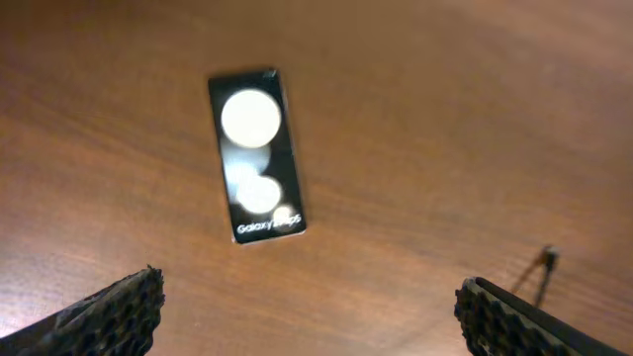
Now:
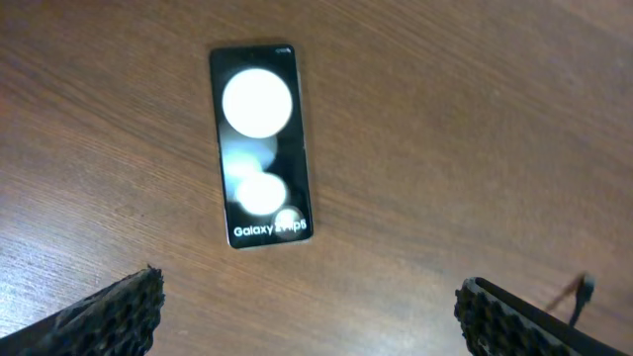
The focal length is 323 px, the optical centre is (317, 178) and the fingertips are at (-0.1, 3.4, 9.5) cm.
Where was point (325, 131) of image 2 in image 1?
[310, 138]
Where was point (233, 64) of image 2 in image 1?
[228, 88]
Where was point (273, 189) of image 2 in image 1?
[269, 190]
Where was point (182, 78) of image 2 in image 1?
[185, 103]
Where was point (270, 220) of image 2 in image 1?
[268, 216]
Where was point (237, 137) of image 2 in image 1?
[236, 148]
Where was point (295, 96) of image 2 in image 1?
[282, 111]
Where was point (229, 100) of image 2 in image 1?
[227, 118]
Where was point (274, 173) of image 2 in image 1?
[269, 176]
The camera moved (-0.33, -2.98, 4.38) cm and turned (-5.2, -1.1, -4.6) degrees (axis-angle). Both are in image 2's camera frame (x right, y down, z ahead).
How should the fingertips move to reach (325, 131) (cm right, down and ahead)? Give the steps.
In image 1: (310, 138)
Lens distortion: small
With the camera's turn undone = (310, 138) rotated by (5.2, 1.1, 4.6) degrees = (321, 108)
Disparity in y = 108 - 131 = -23 px
Pixels from centre = 108 - 178 = -70 px
Depth = (focal length · move down - pixels from centre · move ahead) / disparity = (323 · (-2.98) - (-70) · 4.38) / (-23) = (-962.54 - (-306.6)) / (-23) = -655.94 / (-23) = 28.5 cm
Right of the camera = (x - centre x) · depth / focal length = (325 - 317) · 28.5 / 323 = 0.7 cm
Down from the camera = (y - centre y) · depth / focal length = (131 - 178) · 28.5 / 323 = -4.1 cm
Offset = (right, down, depth) - fingertips = (0.7, -4.1, 28.5) - (-0.1, 3.4, 9.5) = (0.8, -7.5, 19.0) cm
Is that point where the fingertips would close? no
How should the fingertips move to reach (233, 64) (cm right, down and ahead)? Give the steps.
In image 1: (228, 88)
Lens distortion: small
With the camera's turn undone = (228, 88) rotated by (5.2, 1.1, 4.6) degrees = (241, 49)
Disparity in y = 49 - 64 = -15 px
Pixels from centre = 49 - 178 = -129 px
Depth = (focal length · move down - pixels from centre · move ahead) / disparity = (323 · (-2.98) - (-129) · 4.38) / (-15) = (-962.54 - (-565.02)) / (-15) = -397.52 / (-15) = 26.5 cm
Right of the camera = (x - centre x) · depth / focal length = (233 - 317) · 26.5 / 323 = -6.9 cm
Down from the camera = (y - centre y) · depth / focal length = (64 - 178) · 26.5 / 323 = -9.4 cm
Offset = (right, down, depth) - fingertips = (-6.9, -9.4, 26.5) - (-0.1, 3.4, 9.5) = (-6.8, -12.8, 17.0) cm
Is that point where the fingertips would close? no
